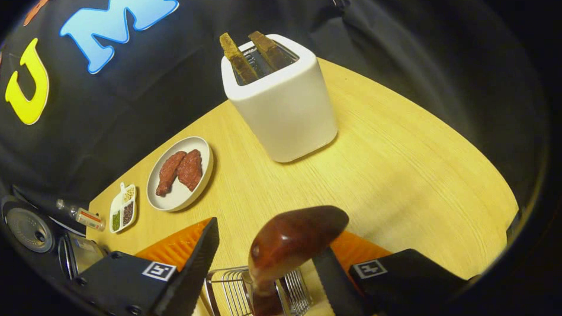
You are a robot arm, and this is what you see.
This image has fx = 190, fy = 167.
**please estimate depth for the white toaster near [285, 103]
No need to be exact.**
20 cm

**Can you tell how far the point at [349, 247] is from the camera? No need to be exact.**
10 cm

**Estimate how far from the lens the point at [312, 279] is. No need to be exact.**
18 cm

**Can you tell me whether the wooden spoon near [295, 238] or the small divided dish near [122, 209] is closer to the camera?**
the wooden spoon

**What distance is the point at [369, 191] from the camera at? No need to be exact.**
23 cm

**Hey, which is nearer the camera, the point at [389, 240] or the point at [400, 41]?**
the point at [389, 240]

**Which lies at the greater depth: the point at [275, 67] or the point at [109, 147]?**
the point at [109, 147]

